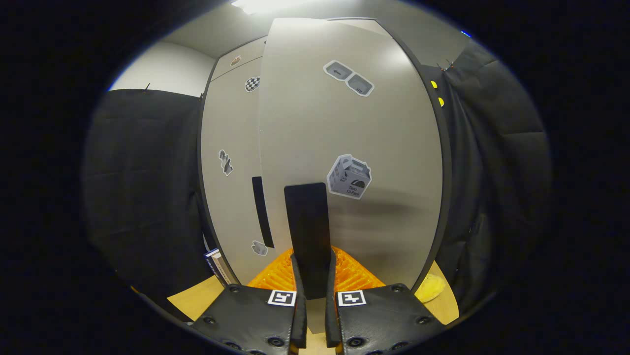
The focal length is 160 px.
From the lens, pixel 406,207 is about 7.9 in away.
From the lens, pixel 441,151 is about 7.2 in away.
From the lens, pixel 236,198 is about 11.5 in away.
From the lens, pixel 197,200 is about 39.9 in away.
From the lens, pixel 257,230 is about 11.5 in away.
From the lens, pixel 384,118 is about 7.4 in away.
